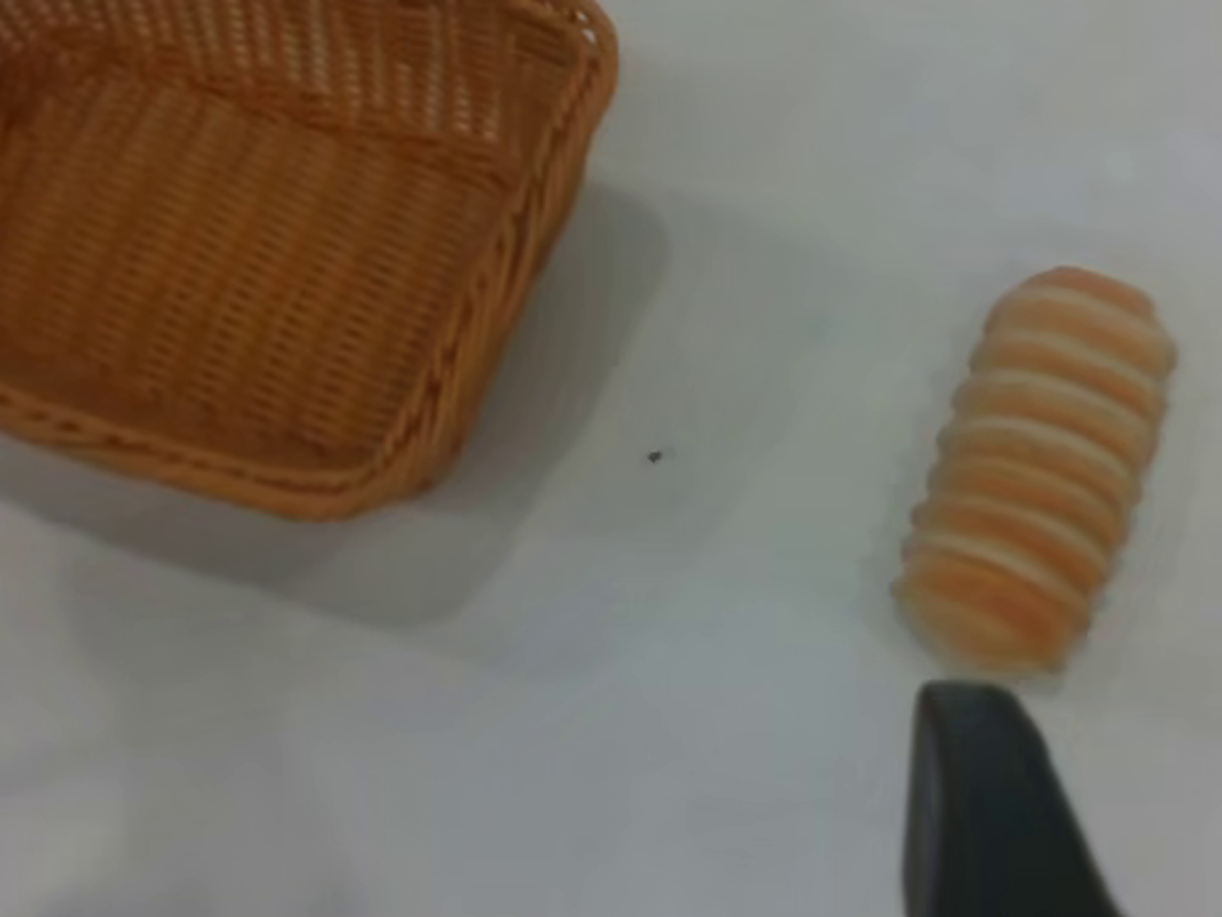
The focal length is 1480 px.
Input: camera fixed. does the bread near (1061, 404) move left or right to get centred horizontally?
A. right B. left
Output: B
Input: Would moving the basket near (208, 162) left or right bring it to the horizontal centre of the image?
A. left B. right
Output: B
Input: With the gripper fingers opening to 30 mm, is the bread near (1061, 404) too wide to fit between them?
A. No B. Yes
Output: B
